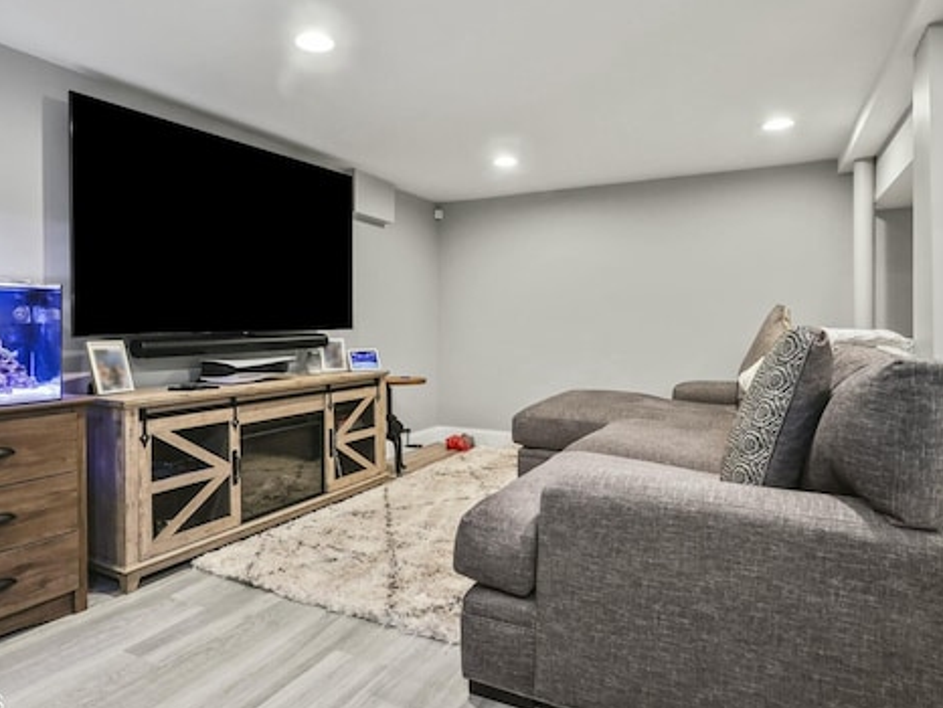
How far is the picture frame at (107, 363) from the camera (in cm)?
260.0
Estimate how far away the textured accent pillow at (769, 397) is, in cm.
143.4
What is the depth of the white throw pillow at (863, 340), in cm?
218.8
